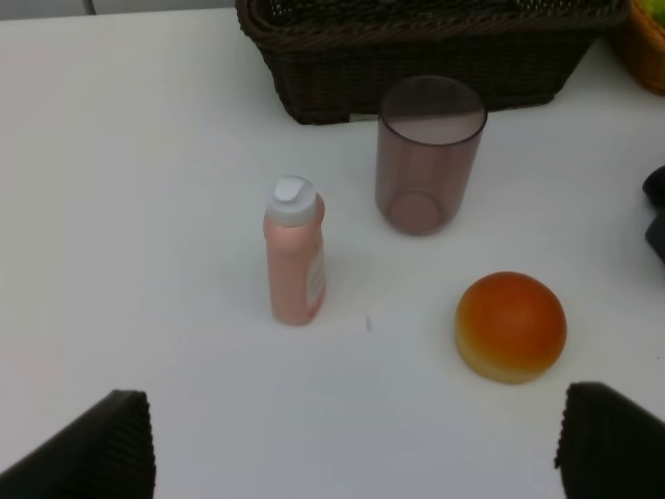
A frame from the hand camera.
Prompt: If someone at the camera is told to take the leftmost of the two, which do they pick, the pink bottle at [296, 253] or the cup?
Response: the pink bottle

Prompt: If the cup and the pink bottle at [296, 253] swapped places, which way would the cup have to move across the image, left or right?
Response: left

Prompt: Would the centre of the photo get closer to the fruit at [511, 327] if the fruit at [511, 327] were nudged slightly rightward?
Response: no

Prompt: If the image centre were the origin and the x-axis pointed right, would the fruit at [511, 327]'s x value be negative or positive?
Response: positive

